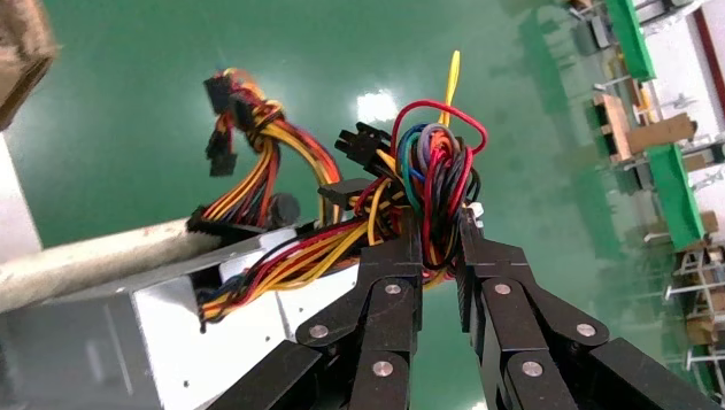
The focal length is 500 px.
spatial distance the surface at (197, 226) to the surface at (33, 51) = 0.14 meters.
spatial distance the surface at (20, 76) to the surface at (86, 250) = 0.10 meters.
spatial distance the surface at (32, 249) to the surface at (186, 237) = 0.26 meters.
